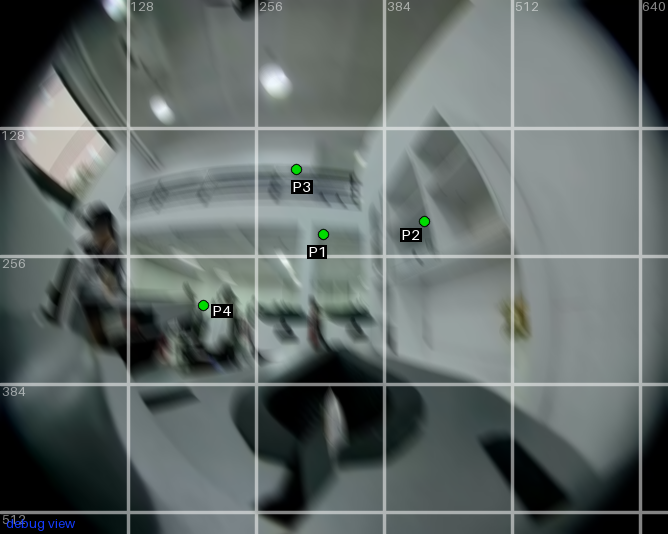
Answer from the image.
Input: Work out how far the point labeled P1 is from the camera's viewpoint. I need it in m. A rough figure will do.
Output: 3.1 m
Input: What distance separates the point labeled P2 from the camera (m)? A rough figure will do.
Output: 0.8 m
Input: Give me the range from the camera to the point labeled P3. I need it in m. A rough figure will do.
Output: 3.2 m
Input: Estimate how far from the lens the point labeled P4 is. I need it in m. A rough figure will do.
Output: 5.0 m
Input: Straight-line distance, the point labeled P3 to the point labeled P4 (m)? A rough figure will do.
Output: 5.9 m
